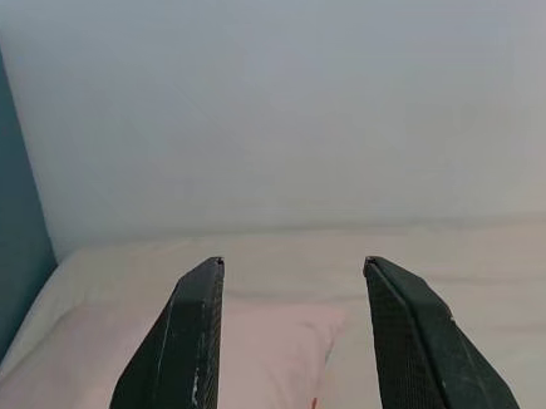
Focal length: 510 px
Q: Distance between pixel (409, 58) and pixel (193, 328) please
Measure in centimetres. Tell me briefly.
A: About 89.9 cm, straight-line.
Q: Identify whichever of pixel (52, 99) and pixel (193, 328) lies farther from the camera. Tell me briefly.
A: Pixel (52, 99), I'd say.
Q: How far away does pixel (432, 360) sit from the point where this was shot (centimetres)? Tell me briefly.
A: 7.7 cm.
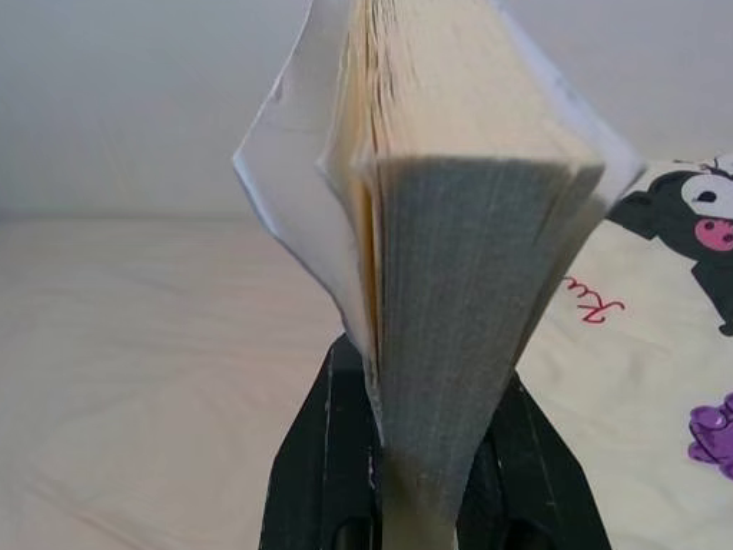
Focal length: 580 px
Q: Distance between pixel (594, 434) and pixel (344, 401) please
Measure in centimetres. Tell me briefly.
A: About 45.8 cm, straight-line.
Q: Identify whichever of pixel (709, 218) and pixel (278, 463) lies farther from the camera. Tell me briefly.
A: Pixel (709, 218), I'd say.
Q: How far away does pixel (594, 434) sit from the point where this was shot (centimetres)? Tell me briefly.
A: 47.6 cm.
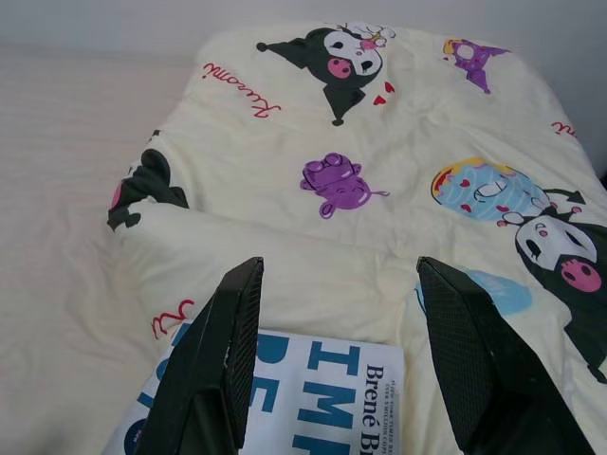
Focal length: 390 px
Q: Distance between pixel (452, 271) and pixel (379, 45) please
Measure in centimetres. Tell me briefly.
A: About 65.6 cm, straight-line.
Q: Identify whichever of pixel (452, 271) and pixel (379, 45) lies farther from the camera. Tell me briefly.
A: Pixel (379, 45), I'd say.
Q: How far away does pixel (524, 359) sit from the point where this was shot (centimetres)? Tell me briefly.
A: 7.1 cm.
